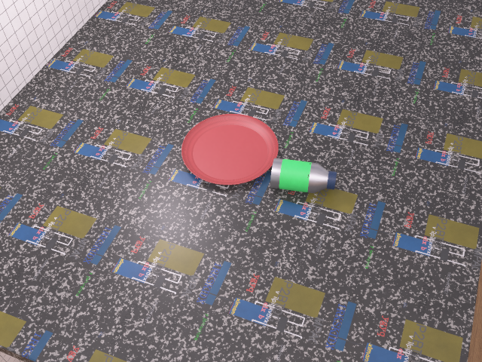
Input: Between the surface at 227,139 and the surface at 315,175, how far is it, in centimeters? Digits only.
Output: 20.5
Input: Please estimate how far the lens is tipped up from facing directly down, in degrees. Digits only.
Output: 40
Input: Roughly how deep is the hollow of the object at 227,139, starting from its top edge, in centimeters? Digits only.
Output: 1.1
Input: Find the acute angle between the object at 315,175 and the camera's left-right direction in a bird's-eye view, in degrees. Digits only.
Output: 12
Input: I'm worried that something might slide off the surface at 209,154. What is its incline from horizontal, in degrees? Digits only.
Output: 0
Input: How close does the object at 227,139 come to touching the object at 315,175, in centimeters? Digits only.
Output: 0.7
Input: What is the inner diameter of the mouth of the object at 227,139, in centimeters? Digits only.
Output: 17.4
